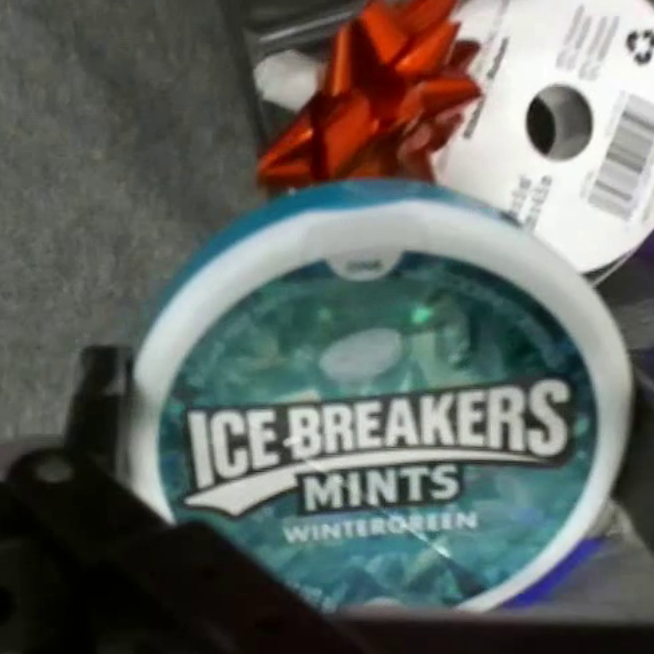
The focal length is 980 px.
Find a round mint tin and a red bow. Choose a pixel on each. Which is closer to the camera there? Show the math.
Round mint tin: pixel (380, 415), depth ≈ 14.9 cm
Red bow: pixel (380, 118), depth ≈ 22.5 cm
Depths: 14.9 < 22.5
Answer: round mint tin
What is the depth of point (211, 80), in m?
0.286
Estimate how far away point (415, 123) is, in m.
0.230
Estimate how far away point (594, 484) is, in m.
0.152
